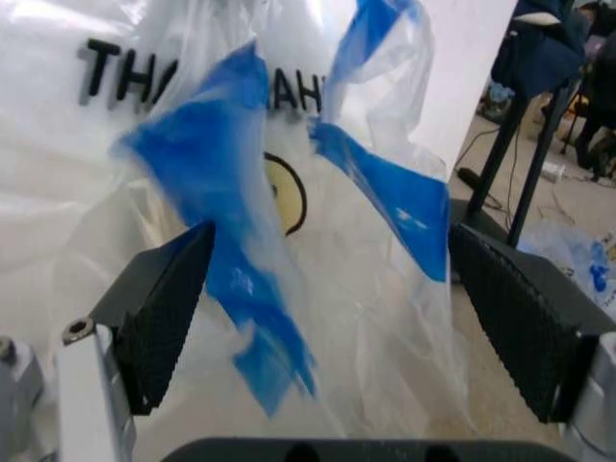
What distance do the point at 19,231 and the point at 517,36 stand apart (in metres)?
1.054

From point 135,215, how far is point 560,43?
40.66 inches

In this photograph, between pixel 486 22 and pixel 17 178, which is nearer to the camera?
pixel 17 178

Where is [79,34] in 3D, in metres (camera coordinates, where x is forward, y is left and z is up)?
(0.189, 0.139, 0.092)

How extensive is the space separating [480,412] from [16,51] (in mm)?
934

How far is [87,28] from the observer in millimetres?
190

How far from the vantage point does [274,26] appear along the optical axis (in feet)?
0.860

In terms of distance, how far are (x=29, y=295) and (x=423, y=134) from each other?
0.506 metres

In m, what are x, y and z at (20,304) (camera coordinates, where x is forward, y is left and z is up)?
(0.230, 0.212, -0.039)

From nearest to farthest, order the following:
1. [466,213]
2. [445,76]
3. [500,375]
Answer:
[445,76]
[500,375]
[466,213]

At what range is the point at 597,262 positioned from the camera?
1.049m

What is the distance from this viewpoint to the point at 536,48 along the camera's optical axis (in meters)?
0.814

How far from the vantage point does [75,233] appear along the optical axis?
9.21 inches

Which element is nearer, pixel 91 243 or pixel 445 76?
pixel 91 243

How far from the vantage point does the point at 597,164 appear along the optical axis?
2.570m

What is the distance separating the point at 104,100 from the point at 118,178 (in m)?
0.044

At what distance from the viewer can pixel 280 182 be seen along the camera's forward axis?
33.5 centimetres

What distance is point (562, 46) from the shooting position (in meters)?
0.807

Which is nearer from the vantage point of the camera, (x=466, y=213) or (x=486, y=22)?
(x=486, y=22)

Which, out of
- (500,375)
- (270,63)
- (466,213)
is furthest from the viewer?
(466,213)

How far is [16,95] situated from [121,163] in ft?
0.207

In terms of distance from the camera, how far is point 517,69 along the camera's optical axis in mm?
851

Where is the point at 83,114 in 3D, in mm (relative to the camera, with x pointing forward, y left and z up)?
(207, 149, 60)
